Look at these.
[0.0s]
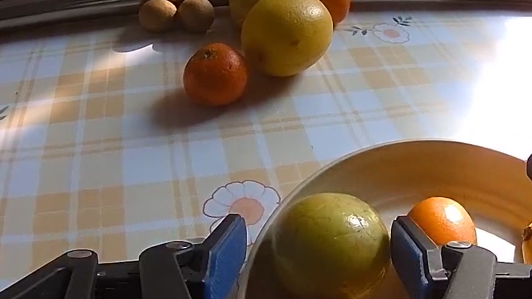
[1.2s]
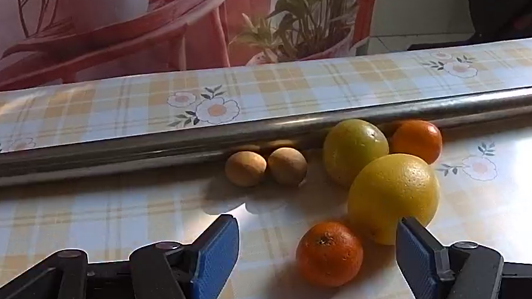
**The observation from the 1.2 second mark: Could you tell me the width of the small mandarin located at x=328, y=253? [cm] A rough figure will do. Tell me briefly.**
Somewhere near 4 cm.

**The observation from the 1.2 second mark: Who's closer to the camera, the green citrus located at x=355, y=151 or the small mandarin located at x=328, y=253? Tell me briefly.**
The small mandarin.

